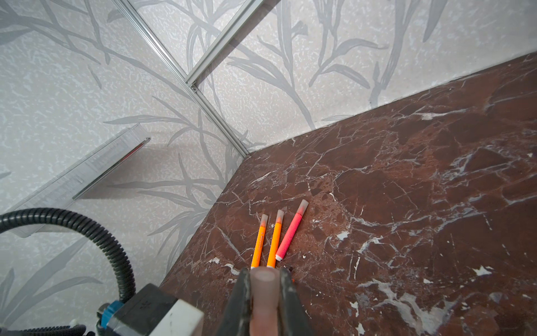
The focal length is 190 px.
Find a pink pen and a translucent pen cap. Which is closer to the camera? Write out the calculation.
Pink pen: at (282, 250), depth ≈ 37.1 cm
Translucent pen cap: at (280, 211), depth ≈ 45.4 cm
Comparison: 37.1 < 45.4
Closer to the camera: pink pen
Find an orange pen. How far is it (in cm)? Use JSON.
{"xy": [258, 250], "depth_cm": 41.5}
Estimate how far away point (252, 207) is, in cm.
56.7
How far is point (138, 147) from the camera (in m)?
0.57
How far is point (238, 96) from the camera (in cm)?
76.1
